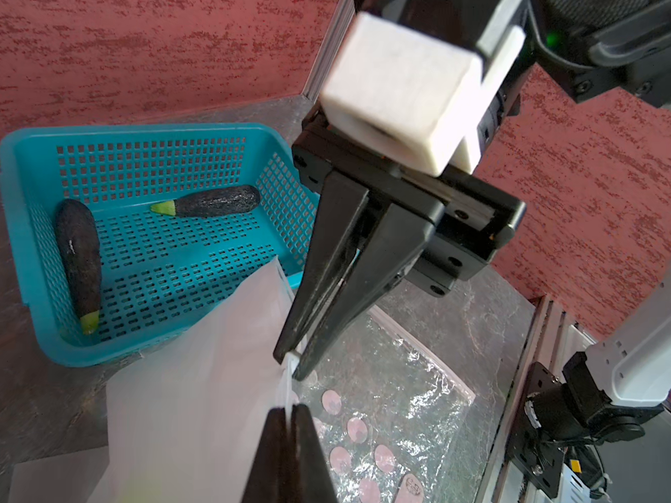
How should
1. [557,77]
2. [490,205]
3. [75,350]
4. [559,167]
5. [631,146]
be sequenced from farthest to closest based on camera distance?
[559,167] > [631,146] > [75,350] > [557,77] > [490,205]

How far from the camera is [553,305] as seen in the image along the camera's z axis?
80.6cm

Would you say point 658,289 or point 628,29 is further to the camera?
point 658,289

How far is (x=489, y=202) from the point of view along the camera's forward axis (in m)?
0.148

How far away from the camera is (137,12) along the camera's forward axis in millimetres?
439

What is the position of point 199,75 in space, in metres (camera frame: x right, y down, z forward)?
(-0.259, -0.315, 0.603)

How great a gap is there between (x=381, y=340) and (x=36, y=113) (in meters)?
0.593

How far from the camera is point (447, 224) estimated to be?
0.161 metres

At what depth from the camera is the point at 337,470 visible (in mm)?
392

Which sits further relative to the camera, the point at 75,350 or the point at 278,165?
the point at 278,165

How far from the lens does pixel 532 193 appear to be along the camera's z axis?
756 mm

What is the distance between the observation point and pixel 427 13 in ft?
0.239

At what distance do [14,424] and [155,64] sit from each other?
1.646ft

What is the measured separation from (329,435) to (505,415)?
0.989 ft

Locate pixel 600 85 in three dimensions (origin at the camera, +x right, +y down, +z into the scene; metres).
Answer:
(0.127, -0.076, 0.181)

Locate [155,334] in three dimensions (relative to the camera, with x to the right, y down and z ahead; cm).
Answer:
(-15.1, 6.5, 27.0)

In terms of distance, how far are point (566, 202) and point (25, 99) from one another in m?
0.934

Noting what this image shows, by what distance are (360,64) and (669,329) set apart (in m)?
0.432

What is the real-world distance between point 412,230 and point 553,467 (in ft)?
1.786

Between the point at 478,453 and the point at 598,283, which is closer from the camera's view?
the point at 478,453

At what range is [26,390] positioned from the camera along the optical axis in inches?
11.26

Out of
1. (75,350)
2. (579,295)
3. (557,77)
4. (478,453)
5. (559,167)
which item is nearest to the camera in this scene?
(557,77)

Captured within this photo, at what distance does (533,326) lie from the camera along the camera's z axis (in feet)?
2.439
